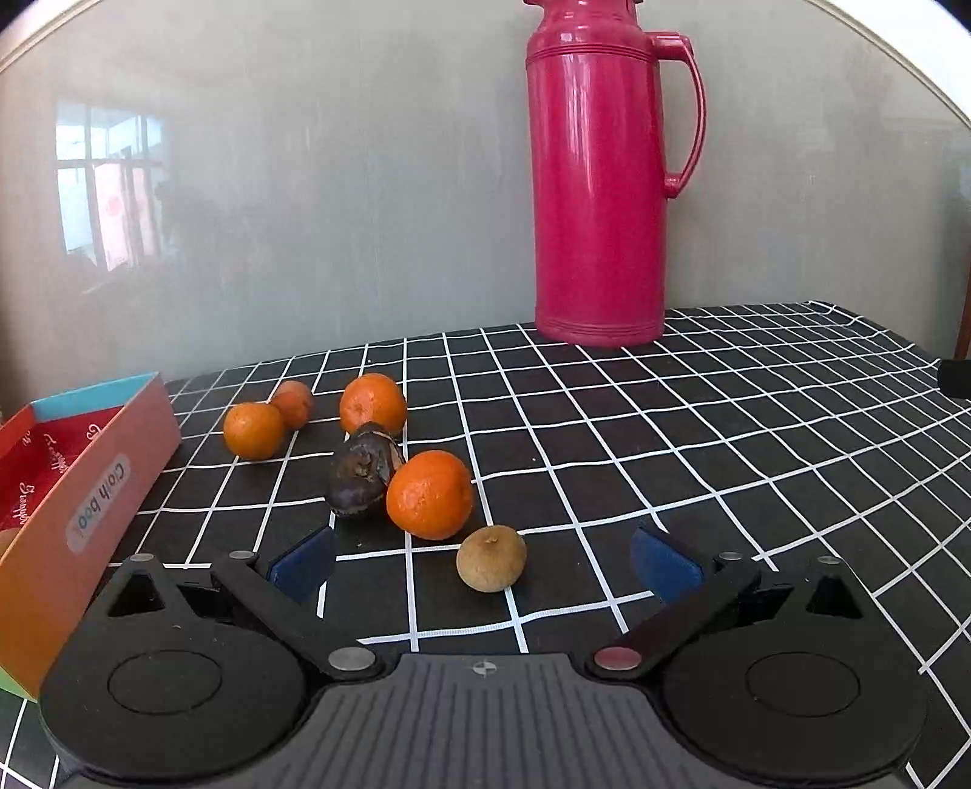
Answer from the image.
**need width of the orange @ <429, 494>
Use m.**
0.037

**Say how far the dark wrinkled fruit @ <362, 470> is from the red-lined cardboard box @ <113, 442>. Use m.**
0.160

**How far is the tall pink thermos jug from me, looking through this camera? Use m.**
0.345

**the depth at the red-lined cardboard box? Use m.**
0.199

